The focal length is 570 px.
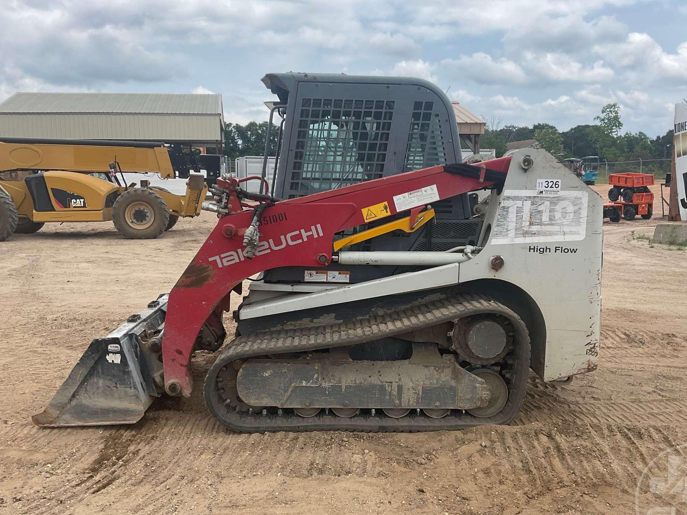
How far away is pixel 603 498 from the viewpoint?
3.26 metres

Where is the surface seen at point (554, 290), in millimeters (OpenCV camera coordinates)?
(1471, 231, 3949)

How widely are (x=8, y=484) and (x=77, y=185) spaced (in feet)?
39.3

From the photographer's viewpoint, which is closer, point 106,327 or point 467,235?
point 467,235

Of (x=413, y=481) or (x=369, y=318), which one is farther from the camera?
(x=369, y=318)

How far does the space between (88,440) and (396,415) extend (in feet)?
7.09

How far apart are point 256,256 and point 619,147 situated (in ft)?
157

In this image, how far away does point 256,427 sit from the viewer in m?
4.02

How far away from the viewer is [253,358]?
403 cm

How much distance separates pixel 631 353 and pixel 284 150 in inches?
165

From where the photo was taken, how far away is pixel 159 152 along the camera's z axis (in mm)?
15469

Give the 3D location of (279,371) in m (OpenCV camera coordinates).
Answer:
(-0.44, 0.79, 3.98)

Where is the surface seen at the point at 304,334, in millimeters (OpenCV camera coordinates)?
(-274, 537, 4006)

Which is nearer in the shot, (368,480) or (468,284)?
(368,480)

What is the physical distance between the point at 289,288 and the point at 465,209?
1470mm

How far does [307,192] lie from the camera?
14.0 ft

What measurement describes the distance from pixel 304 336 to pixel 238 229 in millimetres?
862

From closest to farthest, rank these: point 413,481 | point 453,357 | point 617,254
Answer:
point 413,481
point 453,357
point 617,254

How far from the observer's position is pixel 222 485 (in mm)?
3431

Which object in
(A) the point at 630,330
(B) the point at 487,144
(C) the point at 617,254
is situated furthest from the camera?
(B) the point at 487,144

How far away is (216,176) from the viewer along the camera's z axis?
17.7 m

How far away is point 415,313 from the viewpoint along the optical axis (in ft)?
13.1

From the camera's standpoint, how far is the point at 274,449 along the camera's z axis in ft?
12.6
